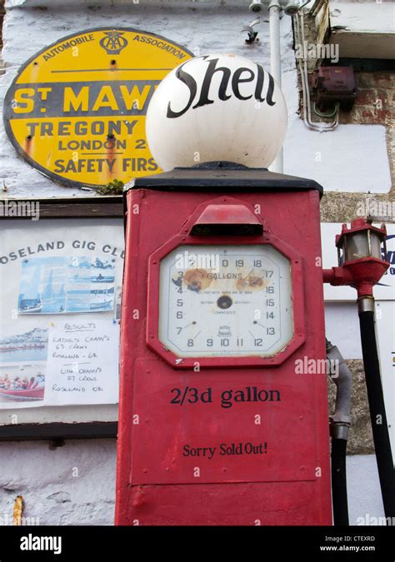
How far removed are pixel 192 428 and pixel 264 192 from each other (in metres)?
0.78

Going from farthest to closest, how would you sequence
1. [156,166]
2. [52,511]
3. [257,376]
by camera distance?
[156,166], [52,511], [257,376]

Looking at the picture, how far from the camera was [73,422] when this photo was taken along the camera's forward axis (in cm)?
317

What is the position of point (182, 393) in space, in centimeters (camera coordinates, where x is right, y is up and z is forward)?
(-4, -32, 185)

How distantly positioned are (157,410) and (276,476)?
38 centimetres

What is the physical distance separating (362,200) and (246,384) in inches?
81.8

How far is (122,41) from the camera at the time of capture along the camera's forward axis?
4008 millimetres

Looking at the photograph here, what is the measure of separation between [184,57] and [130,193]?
2177 mm

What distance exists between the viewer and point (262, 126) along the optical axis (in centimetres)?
222

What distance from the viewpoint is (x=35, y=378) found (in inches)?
127

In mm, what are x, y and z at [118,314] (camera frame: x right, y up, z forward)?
(-411, -174, 3350)

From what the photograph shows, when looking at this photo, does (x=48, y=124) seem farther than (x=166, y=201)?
Yes

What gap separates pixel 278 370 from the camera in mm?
1876

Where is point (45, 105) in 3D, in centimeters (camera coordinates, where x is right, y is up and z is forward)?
(-91, 106, 385)

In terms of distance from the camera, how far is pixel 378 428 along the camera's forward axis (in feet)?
7.00

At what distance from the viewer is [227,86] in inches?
86.2

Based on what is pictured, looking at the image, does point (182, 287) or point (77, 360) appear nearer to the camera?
point (182, 287)

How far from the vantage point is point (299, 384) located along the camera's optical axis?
1872 millimetres

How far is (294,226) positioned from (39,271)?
1812mm

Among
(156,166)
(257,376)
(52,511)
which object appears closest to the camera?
(257,376)

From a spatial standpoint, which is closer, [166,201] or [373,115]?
[166,201]

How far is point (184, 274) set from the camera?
1.96 metres

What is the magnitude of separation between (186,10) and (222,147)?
231 centimetres
